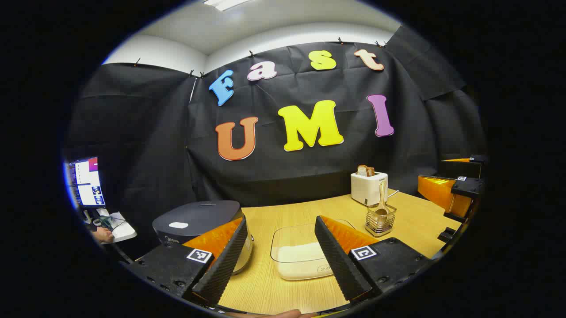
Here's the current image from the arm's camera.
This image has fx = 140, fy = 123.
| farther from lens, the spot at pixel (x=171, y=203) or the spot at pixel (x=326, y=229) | The spot at pixel (x=171, y=203) |
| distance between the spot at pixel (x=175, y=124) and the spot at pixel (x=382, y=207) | 130.6 centimeters |
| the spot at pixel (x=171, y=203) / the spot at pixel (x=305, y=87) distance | 124.7 centimeters |
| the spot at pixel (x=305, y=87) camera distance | 74.6 centimeters |
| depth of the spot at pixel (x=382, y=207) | 31.6 centimeters |
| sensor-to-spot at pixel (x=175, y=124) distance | 81.1 centimeters |
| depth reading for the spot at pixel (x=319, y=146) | 75.4 centimeters |
